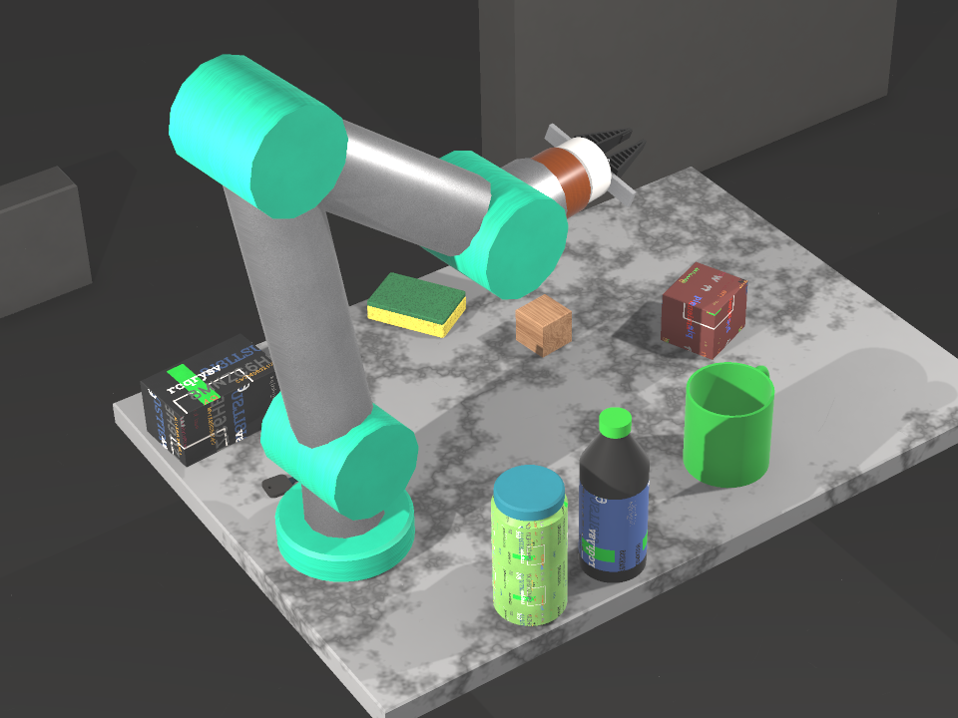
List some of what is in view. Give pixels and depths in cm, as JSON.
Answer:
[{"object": "block", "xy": [543, 325], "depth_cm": 246.0}, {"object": "key", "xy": [277, 485], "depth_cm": 232.5}]

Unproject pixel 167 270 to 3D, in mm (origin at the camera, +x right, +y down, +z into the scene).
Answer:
(-562, -159, 4132)

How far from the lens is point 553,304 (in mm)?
2488

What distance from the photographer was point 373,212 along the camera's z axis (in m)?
2.00

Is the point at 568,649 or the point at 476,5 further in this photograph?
the point at 476,5

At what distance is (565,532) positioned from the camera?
2.11 metres

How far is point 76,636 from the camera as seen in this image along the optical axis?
3408 mm

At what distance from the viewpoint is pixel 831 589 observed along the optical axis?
3454 mm

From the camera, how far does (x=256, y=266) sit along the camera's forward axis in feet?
6.53

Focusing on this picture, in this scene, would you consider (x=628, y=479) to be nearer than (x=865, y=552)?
Yes

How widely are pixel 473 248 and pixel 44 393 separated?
6.303 ft

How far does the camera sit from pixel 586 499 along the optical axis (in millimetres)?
2160

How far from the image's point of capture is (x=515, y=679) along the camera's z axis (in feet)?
10.90

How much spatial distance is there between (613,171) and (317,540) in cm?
45.9

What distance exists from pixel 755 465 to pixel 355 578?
1.383 ft

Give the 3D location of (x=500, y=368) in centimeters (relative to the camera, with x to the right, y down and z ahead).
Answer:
(2.3, 1.0, 247.3)

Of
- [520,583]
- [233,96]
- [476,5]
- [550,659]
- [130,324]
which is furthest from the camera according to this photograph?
[476,5]

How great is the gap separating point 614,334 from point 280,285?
61.1 cm
